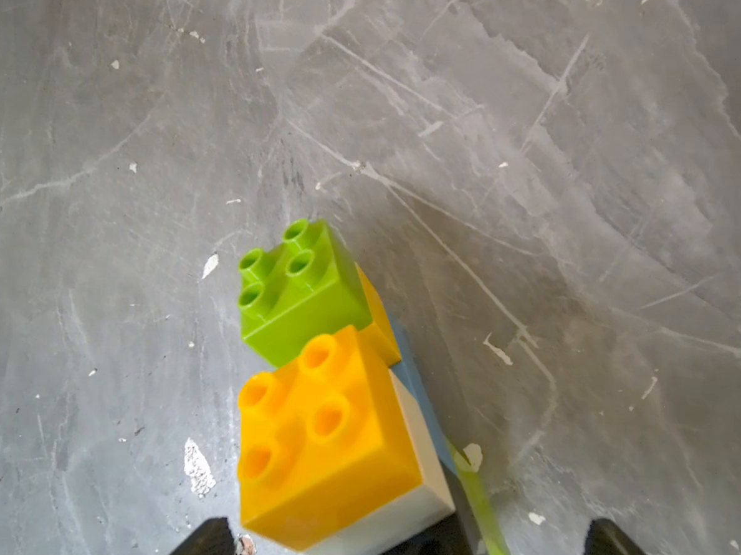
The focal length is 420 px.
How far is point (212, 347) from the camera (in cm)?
18.5
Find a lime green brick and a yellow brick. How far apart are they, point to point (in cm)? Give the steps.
Lime green brick: at (300, 301), depth ≈ 10.9 cm
Yellow brick: at (329, 462), depth ≈ 7.8 cm
Offset in the image plane ≈ 3.1 cm
Depth offset = 10.9 − 7.8 = 3.1 cm
Total distance = √(offset in the image plane² + depth offset²) = √(3.1² + 3.1²) = 4.4 cm
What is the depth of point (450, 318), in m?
0.17
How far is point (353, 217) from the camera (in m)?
0.18
